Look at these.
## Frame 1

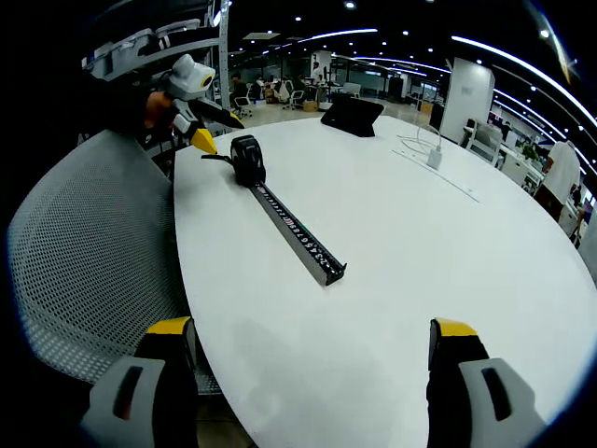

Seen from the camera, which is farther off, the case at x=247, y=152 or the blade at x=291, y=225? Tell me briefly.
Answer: The case, it's more distant.
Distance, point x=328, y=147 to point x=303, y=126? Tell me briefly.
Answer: My estimate is 9.5 inches.
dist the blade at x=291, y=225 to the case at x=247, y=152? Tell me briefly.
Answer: Best guess: 6.3 inches.
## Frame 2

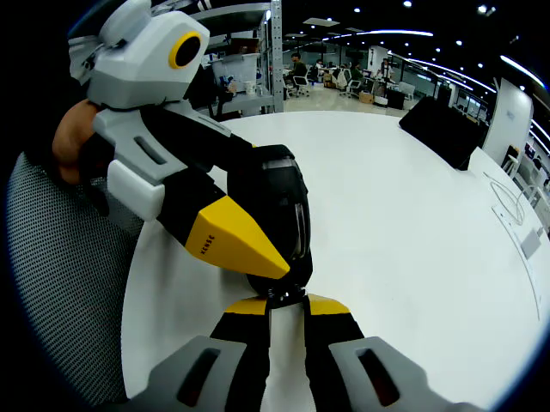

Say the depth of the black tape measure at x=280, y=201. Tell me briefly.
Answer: The depth is 3.6 inches.
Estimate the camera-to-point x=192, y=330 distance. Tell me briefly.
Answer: Somewhere near 4.0 inches.
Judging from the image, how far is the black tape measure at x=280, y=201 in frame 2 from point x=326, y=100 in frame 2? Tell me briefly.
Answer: 159.7 inches or so.
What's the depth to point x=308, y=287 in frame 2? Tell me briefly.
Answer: About 5.1 inches.
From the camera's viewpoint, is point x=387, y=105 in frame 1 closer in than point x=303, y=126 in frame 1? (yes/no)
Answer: No.
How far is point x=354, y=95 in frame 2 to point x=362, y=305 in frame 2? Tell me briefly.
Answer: Roughly 195.2 inches in a straight line.
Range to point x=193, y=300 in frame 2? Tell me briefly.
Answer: I'd say 4.7 inches.
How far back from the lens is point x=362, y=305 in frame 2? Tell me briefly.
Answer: Its depth is about 4.5 inches.
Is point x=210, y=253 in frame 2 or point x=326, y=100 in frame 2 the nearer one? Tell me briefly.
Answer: Point x=210, y=253 in frame 2, by the look of it.
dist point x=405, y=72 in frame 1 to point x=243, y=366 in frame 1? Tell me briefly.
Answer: It comes to 280.2 inches.
